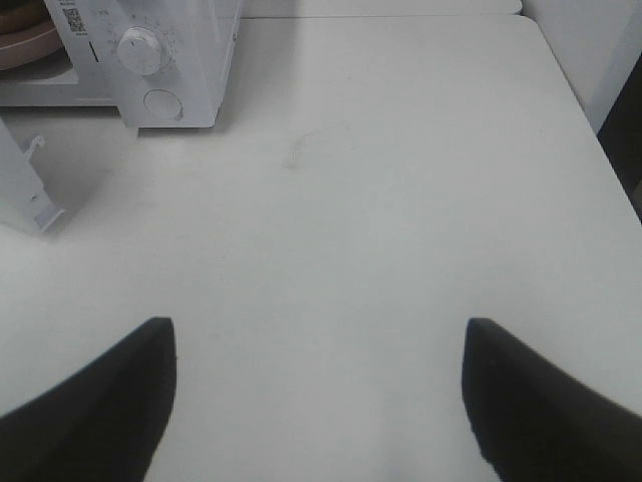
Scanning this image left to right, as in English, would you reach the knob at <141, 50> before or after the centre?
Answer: before
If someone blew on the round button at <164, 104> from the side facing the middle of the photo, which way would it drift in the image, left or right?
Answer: left
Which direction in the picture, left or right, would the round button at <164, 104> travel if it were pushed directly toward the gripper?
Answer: right
